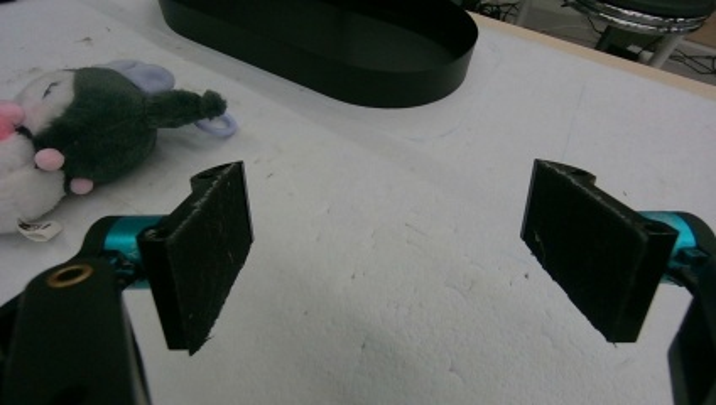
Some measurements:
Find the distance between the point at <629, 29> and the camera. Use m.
0.811 m

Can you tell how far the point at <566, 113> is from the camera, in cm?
27.5 cm

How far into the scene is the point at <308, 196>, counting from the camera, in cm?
20.6 cm

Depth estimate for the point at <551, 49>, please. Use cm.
34.0 cm

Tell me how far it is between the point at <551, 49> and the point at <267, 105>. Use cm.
26.8 cm

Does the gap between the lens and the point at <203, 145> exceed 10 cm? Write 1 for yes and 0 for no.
1

